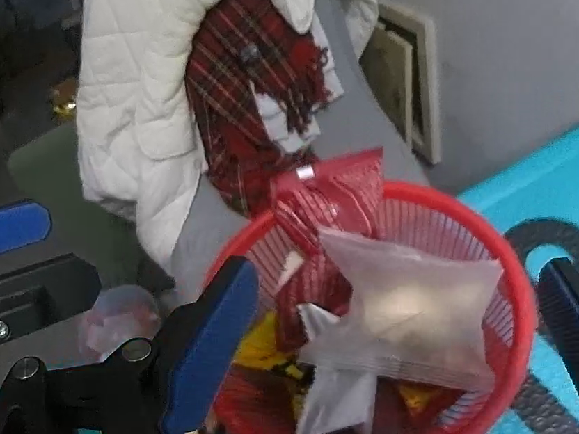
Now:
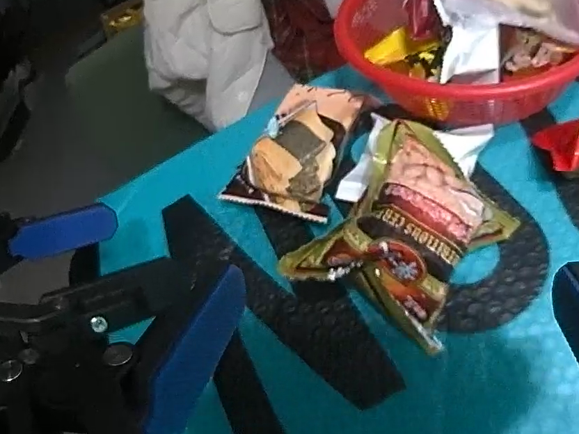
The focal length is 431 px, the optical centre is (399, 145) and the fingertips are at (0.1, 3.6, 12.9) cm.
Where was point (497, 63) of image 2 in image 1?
[368, 412]
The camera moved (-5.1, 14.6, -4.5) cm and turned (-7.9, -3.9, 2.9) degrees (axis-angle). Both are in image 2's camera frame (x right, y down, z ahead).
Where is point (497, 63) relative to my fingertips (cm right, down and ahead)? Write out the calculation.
Same point in image 1: (368, 412)
Lens distortion: too large to triangulate
Depth by eye ≈ 23.1 cm
Right of the camera ≈ 5.4 cm
Down from the camera ≈ -4.5 cm
From the fingertips = (right, down, depth) − fingertips = (5.4, -4.5, 23.1) − (0.1, 3.6, 12.9) = (5.3, -8.1, 10.2) cm
Between the fingers? no
